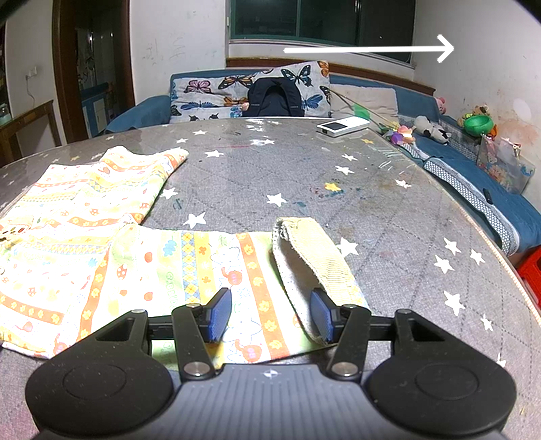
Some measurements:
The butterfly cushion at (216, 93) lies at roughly 1.503 meters from the camera.
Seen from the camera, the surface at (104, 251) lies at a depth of 0.184 meters.
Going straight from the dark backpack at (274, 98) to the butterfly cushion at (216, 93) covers 0.469 meters.
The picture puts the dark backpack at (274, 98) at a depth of 1.316 meters.
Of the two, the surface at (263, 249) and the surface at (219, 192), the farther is the surface at (219, 192).
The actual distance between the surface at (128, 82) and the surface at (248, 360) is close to 2.271 meters.
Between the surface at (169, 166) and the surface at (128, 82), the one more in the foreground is the surface at (169, 166).
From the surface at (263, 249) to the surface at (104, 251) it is 0.141 meters.
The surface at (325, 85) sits 1.550 meters from the camera.
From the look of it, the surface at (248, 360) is 0.133 meters from the camera.
